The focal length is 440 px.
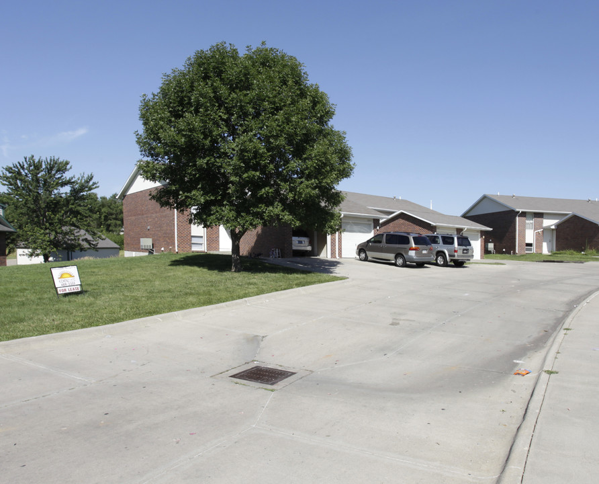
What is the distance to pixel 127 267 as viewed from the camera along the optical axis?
17.2m

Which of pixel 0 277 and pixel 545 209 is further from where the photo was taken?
pixel 545 209

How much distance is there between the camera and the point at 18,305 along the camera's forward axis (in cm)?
963

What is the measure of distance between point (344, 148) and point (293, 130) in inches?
118

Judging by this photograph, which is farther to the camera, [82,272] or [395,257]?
[395,257]

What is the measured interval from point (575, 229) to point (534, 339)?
40.1 metres

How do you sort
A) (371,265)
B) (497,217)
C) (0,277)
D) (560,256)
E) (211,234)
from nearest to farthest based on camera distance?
1. (0,277)
2. (371,265)
3. (211,234)
4. (560,256)
5. (497,217)

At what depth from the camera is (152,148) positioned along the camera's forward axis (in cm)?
1530

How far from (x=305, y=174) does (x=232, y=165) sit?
93.8 inches

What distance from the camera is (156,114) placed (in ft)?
48.9

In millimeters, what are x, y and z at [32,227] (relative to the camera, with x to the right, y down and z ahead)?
(-16318, -883, 26719)

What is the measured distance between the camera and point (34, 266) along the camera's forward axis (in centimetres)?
1772

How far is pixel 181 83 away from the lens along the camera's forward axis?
49.5 feet

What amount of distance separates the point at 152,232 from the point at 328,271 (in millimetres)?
15656

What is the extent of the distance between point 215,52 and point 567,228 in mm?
40044

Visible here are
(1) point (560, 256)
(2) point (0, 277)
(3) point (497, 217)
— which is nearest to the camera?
(2) point (0, 277)

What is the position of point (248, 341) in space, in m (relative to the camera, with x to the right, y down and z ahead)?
(-0.92, 1.77, 7.83)

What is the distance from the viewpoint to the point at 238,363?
661 cm

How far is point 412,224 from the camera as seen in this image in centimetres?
3086

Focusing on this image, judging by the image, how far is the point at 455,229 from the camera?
33.0 meters

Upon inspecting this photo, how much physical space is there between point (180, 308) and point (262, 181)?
19.2ft

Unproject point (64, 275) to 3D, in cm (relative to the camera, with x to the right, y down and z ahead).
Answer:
(-574, 81, 1069)

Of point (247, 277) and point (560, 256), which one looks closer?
point (247, 277)
